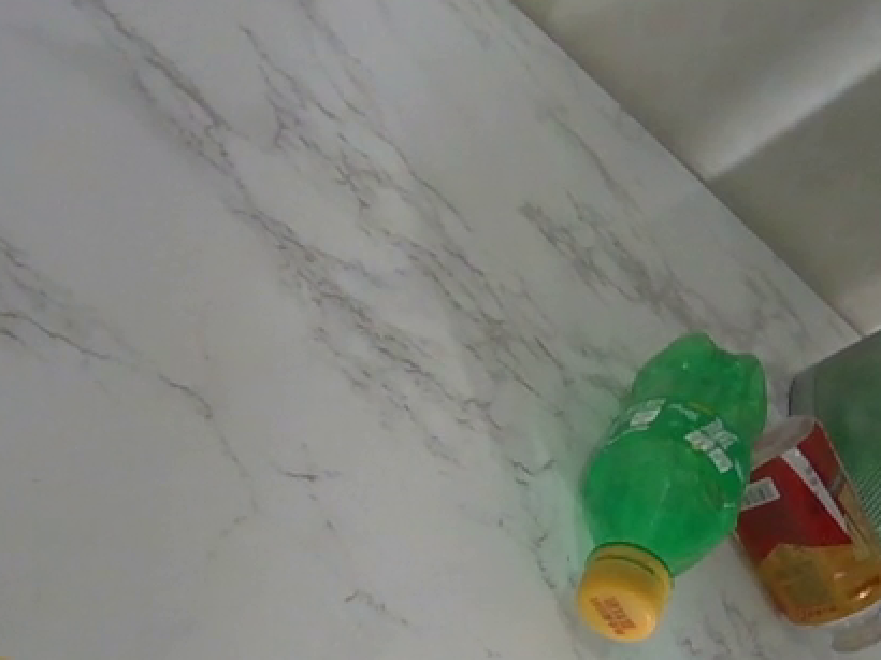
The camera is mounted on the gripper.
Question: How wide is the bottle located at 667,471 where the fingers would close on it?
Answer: approximately 5.9 cm

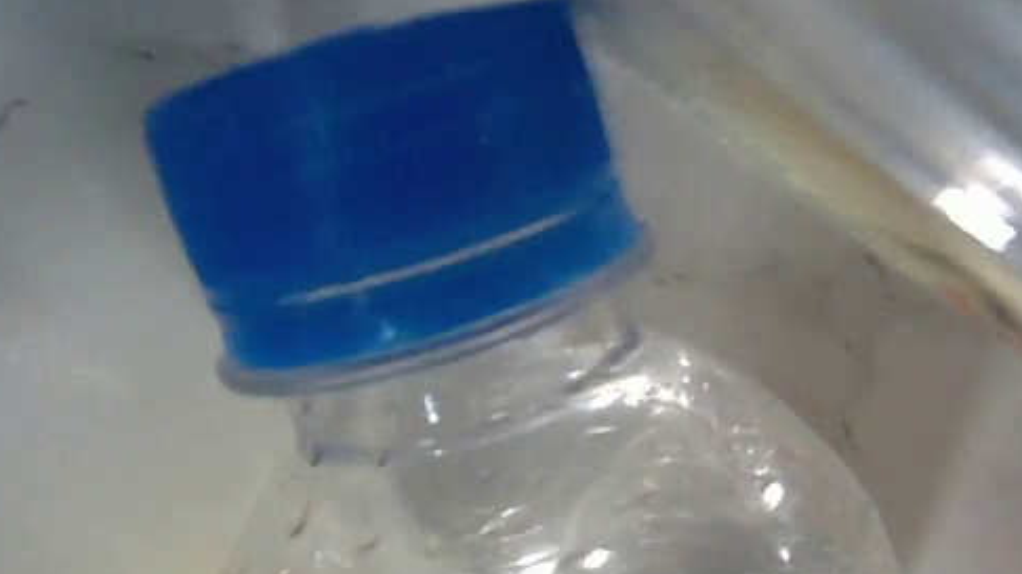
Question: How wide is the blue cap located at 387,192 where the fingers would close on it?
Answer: approximately 2.9 cm

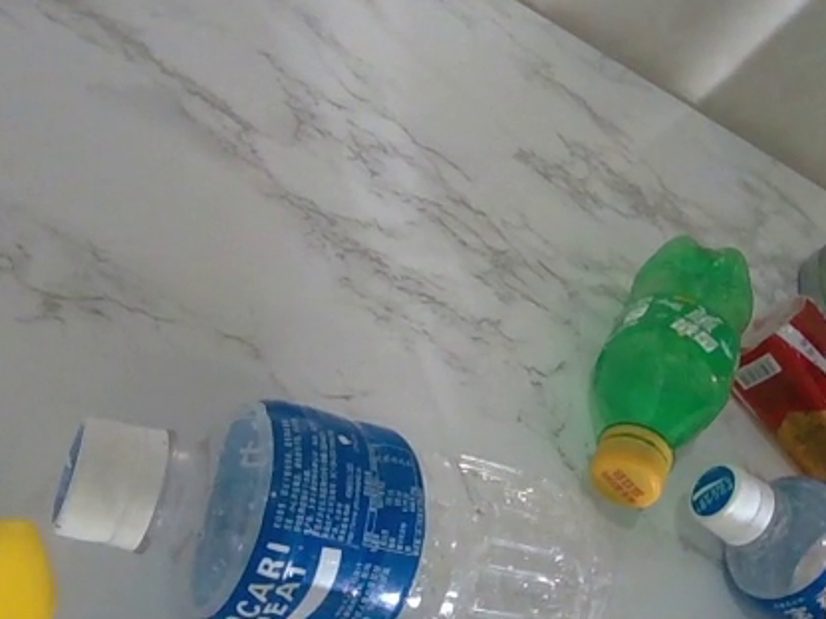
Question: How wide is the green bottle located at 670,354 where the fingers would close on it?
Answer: approximately 5.6 cm

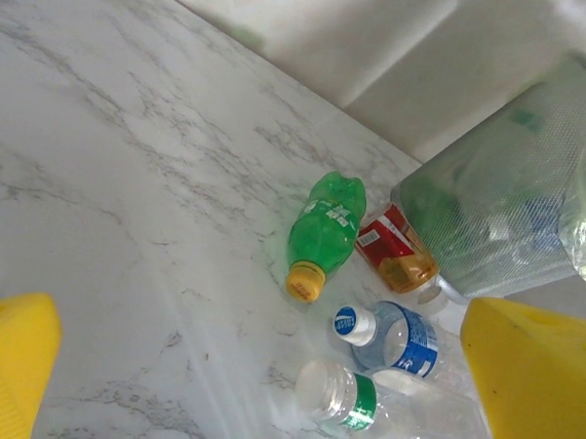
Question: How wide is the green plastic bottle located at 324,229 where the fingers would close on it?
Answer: approximately 5.7 cm

